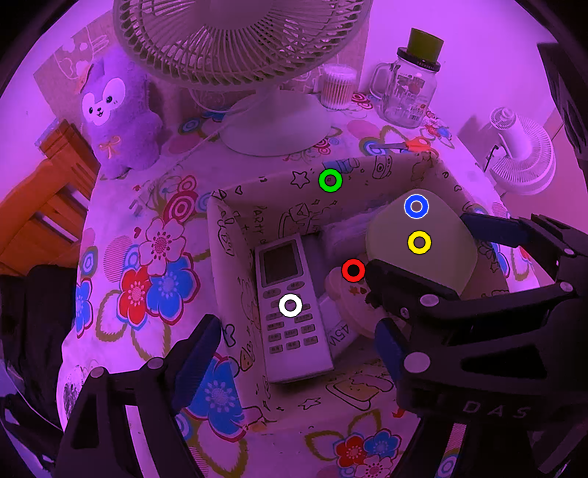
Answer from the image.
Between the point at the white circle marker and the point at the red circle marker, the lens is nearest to the point at the white circle marker.
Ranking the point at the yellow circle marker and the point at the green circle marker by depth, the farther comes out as the point at the green circle marker.
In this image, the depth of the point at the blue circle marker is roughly 13 centimeters.
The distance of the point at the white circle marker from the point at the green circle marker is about 9 centimeters.
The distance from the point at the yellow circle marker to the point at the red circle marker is 7 centimeters.
